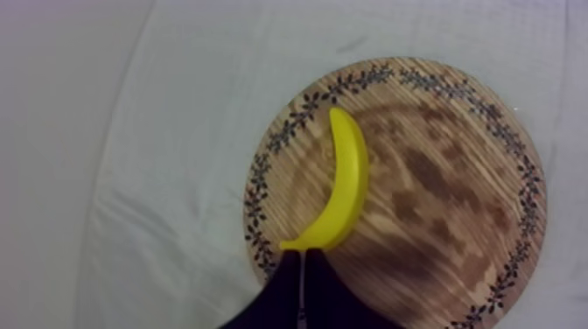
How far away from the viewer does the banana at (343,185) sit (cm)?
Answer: 34.2 cm
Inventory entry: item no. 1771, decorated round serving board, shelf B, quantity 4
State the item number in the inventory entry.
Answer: Item no. 1771
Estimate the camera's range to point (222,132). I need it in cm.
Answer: 42.3 cm
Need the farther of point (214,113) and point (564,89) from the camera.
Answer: Point (214,113)
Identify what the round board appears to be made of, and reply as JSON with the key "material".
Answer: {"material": "wood"}
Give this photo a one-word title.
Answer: Banana
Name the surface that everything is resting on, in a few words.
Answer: A white cloth-like surface
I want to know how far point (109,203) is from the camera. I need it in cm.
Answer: 46.7 cm
